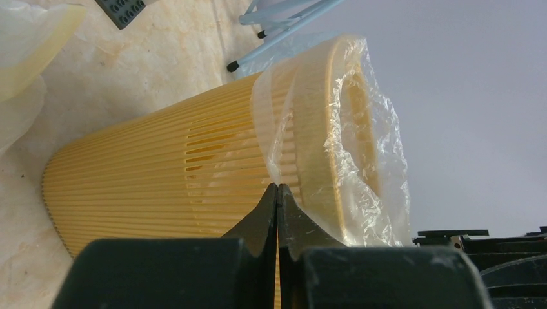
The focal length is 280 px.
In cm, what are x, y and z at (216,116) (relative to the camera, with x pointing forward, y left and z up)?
(18.3, 4.0, 2.5)

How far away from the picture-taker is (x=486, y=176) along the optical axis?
77.5 cm

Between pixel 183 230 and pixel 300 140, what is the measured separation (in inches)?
4.10

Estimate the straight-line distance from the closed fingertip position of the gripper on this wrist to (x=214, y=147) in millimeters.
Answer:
54

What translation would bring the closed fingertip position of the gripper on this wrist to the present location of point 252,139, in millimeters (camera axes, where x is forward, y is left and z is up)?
(17, 15, 28)

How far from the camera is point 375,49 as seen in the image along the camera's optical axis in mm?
794

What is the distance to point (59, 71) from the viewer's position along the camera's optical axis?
0.305 metres

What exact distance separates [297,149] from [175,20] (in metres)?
0.454

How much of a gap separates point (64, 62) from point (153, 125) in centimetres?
19.4

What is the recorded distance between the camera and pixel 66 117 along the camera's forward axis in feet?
1.007

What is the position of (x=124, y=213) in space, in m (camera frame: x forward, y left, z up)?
(0.215, 0.119, -0.046)

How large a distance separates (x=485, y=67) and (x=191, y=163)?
0.820m

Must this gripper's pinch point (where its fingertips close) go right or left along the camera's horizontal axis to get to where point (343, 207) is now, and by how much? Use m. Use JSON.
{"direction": "right", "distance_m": 0.033}

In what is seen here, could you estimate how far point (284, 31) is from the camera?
0.586 m

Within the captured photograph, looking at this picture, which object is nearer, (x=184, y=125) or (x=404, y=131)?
(x=184, y=125)

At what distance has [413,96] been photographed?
78.9 centimetres

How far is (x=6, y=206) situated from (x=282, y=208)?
29.0 centimetres

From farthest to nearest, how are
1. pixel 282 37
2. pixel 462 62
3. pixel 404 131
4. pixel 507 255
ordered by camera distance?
pixel 404 131, pixel 462 62, pixel 282 37, pixel 507 255

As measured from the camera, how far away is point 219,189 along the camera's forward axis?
0.173m

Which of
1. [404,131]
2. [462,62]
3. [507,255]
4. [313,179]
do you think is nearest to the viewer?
[313,179]

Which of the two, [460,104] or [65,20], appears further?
[460,104]

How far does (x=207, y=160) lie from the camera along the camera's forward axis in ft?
0.580

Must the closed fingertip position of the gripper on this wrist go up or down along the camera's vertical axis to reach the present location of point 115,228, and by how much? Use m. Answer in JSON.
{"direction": "down", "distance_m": 0.041}

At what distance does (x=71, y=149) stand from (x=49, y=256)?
0.370ft

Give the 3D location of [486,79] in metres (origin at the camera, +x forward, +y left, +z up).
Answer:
(0.713, -0.538, 0.195)

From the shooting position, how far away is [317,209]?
0.142m

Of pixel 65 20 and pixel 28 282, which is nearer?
pixel 65 20
